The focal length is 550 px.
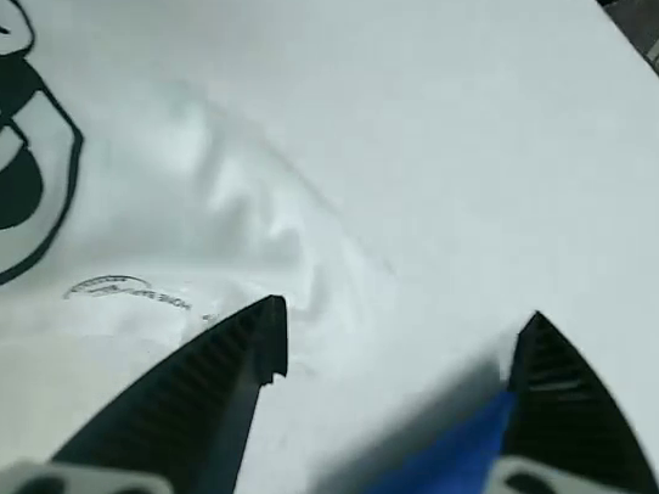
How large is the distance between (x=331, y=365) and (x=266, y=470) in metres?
0.06

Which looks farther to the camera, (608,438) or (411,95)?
(411,95)

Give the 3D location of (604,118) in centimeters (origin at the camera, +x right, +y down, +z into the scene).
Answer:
(14.6, -6.8, 30.1)

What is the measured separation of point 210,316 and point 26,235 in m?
0.09

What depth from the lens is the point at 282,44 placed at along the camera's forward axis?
0.831 feet

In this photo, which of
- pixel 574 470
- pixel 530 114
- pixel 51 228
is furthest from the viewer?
pixel 530 114

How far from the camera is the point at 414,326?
27.6 cm

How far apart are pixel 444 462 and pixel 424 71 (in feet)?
0.60

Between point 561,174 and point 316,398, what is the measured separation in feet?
0.56

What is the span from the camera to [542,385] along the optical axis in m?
0.10

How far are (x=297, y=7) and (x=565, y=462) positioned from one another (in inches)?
9.00

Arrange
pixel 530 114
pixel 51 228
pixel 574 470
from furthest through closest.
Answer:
pixel 530 114
pixel 51 228
pixel 574 470

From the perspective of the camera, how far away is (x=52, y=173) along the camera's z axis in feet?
0.75

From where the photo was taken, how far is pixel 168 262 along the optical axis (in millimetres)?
242

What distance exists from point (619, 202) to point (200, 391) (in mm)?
278

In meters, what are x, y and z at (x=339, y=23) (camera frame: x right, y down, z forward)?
(0.005, -0.106, 0.260)

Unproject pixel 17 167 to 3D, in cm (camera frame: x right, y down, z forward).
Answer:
(-13.2, -3.4, 22.6)

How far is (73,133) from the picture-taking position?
23.0 centimetres

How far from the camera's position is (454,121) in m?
0.28

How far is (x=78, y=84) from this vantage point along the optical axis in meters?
0.23

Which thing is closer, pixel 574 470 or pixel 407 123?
pixel 574 470

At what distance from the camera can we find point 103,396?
238 millimetres

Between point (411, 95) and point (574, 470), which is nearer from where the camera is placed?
point (574, 470)
